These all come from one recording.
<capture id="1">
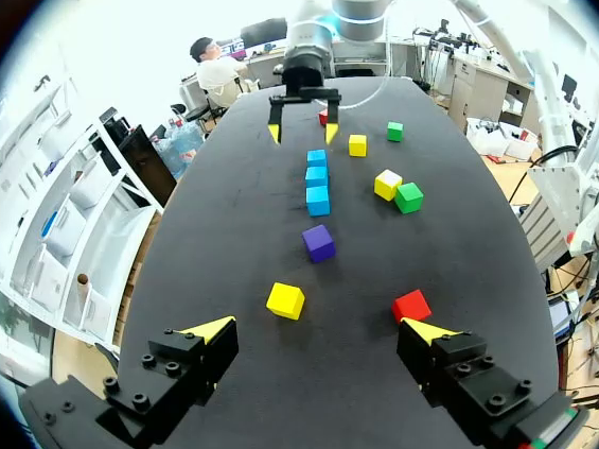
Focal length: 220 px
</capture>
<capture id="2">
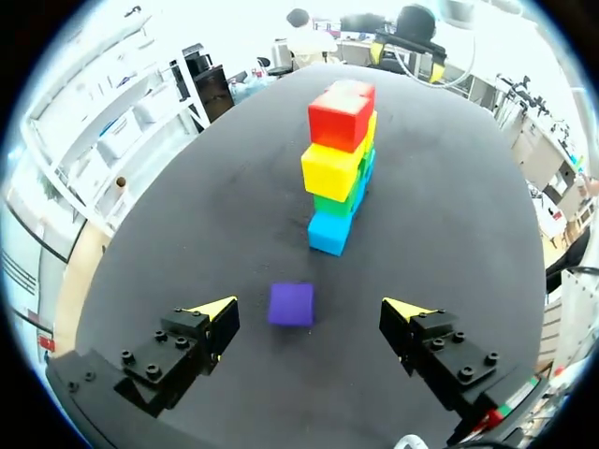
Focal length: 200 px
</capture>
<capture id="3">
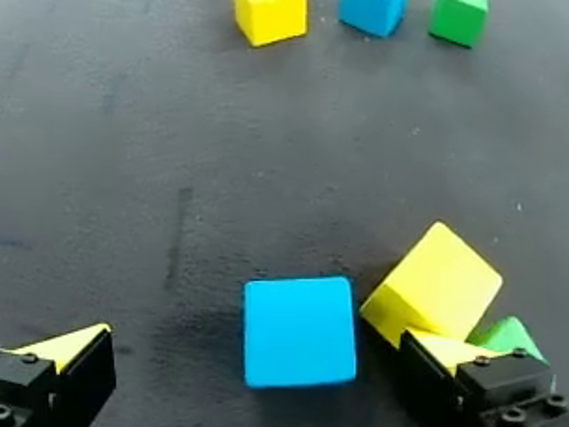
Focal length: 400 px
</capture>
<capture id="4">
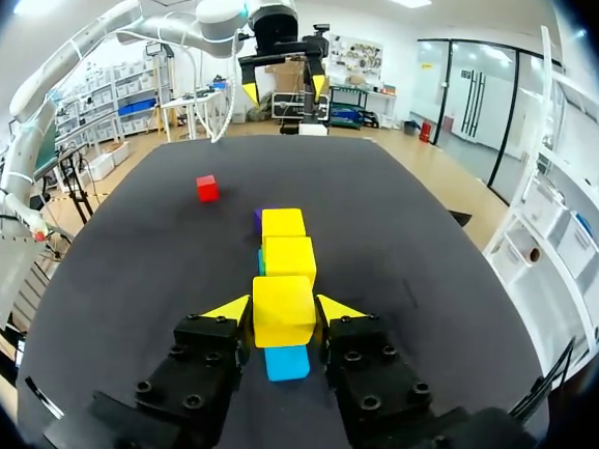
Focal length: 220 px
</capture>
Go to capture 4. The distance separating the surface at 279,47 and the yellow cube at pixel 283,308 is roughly 37 cm.
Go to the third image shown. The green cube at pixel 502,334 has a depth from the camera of 10 cm.
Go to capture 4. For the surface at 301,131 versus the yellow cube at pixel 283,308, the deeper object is the surface at 301,131.
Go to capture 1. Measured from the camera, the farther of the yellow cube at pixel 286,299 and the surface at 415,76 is the surface at 415,76.
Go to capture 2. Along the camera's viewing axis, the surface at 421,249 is 17 cm out.
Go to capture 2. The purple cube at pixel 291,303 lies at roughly 13 cm from the camera.
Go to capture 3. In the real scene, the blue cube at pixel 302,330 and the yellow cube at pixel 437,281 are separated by 4 cm, point to point.
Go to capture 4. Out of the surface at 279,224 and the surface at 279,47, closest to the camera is the surface at 279,224.
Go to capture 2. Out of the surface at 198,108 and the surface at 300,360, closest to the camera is the surface at 300,360.
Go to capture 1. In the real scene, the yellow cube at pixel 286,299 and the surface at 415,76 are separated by 309 cm, point to point.
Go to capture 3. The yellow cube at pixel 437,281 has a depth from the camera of 11 cm.
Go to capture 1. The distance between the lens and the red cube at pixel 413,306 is 19 cm.
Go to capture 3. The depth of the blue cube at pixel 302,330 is 10 cm.
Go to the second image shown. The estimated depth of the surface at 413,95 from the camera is 37 cm.
